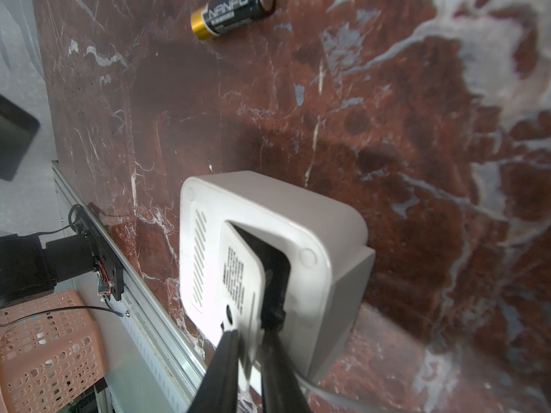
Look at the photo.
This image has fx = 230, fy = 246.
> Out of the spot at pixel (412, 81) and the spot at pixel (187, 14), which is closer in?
spot at pixel (412, 81)
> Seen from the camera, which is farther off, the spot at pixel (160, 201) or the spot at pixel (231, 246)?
spot at pixel (160, 201)
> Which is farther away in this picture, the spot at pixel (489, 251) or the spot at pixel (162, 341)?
spot at pixel (162, 341)
